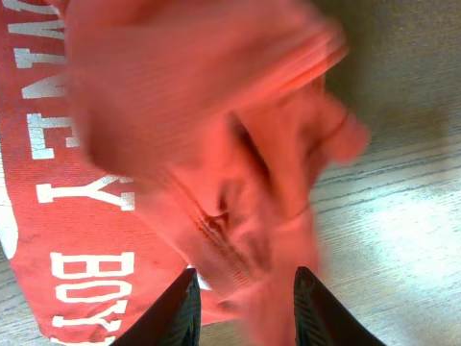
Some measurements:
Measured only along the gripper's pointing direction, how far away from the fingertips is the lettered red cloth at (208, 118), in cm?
7.4

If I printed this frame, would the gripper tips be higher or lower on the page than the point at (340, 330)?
higher

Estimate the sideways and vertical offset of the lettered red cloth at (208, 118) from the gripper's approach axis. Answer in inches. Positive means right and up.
[-0.7, 1.2]

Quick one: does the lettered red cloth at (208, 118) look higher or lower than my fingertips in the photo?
higher

